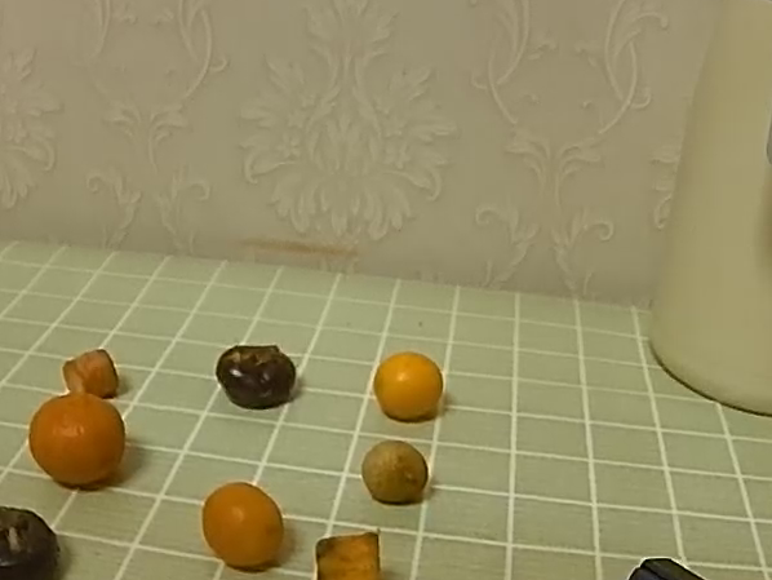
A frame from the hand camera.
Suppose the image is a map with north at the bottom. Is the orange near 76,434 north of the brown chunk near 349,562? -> no
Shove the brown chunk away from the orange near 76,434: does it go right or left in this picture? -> right
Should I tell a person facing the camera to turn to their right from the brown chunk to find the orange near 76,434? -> yes
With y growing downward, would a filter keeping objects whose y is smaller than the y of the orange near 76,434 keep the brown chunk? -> no
